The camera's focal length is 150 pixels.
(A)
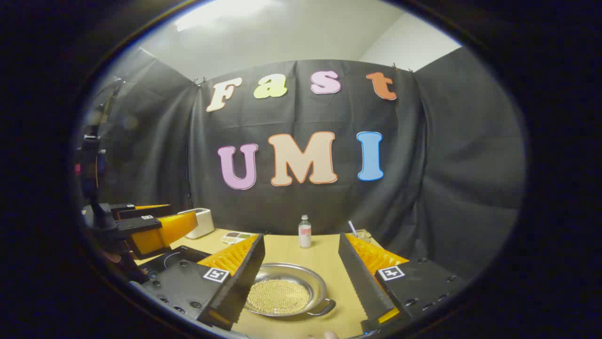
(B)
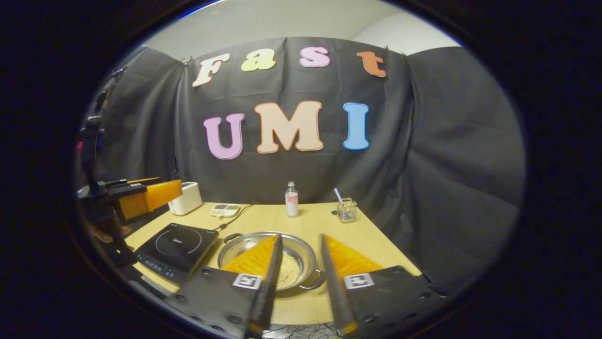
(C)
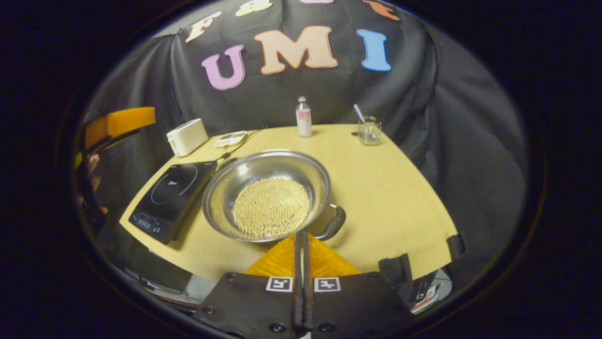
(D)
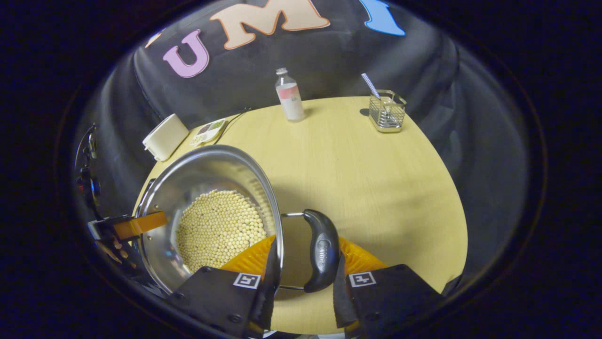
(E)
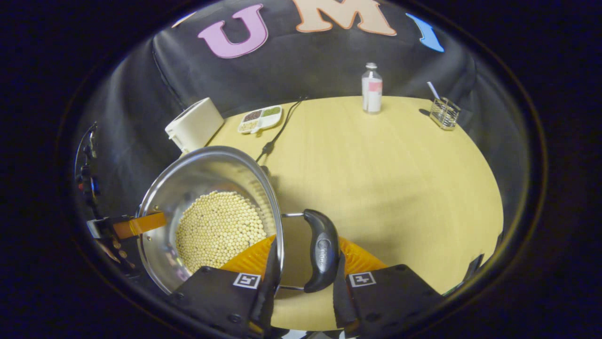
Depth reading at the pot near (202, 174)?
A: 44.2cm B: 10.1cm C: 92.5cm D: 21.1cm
D: 21.1cm
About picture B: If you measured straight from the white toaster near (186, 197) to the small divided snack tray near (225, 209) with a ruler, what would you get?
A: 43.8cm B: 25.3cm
B: 25.3cm
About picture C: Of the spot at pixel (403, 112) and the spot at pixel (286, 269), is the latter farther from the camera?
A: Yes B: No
B: No
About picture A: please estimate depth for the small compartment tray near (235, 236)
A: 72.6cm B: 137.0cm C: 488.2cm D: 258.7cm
A: 72.6cm
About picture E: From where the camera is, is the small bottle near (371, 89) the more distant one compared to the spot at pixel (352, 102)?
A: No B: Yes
A: No
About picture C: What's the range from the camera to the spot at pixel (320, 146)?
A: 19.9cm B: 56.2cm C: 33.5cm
B: 56.2cm
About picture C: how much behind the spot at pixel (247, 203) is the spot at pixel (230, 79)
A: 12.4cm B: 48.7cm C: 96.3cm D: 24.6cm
D: 24.6cm
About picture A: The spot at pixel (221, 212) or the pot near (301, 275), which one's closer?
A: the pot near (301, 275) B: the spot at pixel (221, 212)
A: the pot near (301, 275)
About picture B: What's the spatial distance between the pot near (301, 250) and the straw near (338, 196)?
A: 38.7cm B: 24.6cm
A: 38.7cm
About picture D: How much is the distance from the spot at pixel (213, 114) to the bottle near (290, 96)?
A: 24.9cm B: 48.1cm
B: 48.1cm
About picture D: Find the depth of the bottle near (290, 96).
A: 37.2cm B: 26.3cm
A: 37.2cm
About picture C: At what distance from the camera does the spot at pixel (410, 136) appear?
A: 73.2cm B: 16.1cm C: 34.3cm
A: 73.2cm
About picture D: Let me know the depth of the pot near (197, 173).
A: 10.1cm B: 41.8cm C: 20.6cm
C: 20.6cm
